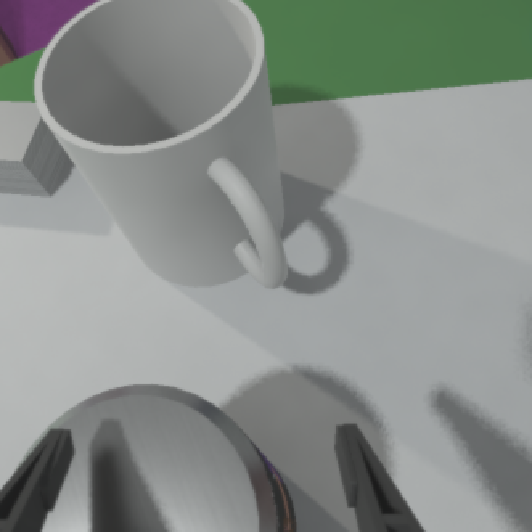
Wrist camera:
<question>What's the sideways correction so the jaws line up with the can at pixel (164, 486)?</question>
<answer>0.4 inches to the left</answer>
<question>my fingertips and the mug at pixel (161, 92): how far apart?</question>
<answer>about 7.5 inches</answer>
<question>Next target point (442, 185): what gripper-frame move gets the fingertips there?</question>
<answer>4.7 inches to the right, 0.4 inches up and 7.0 inches forward</answer>
